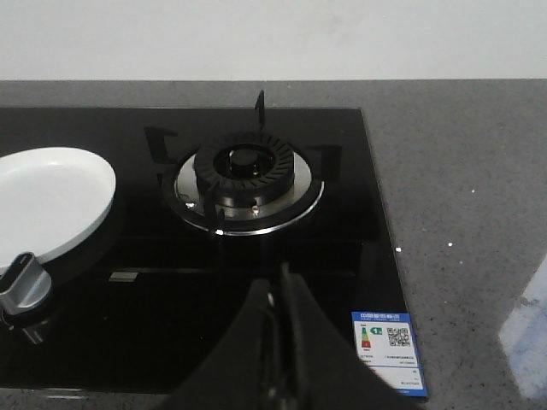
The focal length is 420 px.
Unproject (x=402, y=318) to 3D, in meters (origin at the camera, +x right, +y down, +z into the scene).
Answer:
(0.106, 0.099, 0.339)

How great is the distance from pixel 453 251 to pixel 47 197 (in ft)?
1.385

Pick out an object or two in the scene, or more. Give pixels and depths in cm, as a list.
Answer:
- blue label (386, 346): 32.1 cm

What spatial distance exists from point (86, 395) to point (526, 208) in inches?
17.37

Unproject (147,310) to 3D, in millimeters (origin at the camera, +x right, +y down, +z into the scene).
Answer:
(-103, 96, 353)

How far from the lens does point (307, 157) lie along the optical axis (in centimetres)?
49.2

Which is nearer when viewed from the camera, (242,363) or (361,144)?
(242,363)

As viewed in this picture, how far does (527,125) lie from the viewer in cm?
56.3

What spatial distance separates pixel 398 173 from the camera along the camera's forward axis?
1.606 feet

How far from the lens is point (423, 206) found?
44.7 cm

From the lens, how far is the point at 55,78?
2.320 ft

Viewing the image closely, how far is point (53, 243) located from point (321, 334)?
0.387 metres

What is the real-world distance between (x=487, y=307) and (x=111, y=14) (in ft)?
2.036

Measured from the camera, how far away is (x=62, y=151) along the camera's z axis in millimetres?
497

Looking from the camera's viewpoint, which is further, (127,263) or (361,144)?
(361,144)

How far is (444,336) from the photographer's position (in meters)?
0.335

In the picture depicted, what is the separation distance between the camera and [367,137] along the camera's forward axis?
1.788ft

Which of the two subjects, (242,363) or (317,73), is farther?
(317,73)
